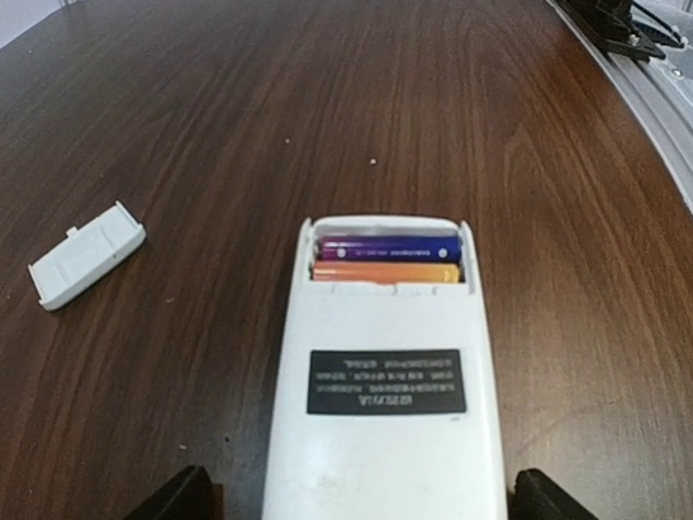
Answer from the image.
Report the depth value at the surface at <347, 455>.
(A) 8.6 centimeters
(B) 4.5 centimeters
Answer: A
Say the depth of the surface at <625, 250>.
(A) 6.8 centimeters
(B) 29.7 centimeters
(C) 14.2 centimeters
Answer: C
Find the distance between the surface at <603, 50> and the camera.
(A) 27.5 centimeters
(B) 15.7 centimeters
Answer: A
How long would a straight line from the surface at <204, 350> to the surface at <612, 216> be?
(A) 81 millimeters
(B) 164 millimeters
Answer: B
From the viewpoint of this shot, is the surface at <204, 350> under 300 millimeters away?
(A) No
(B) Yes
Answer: B
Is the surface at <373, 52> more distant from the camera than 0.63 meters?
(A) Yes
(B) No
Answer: B
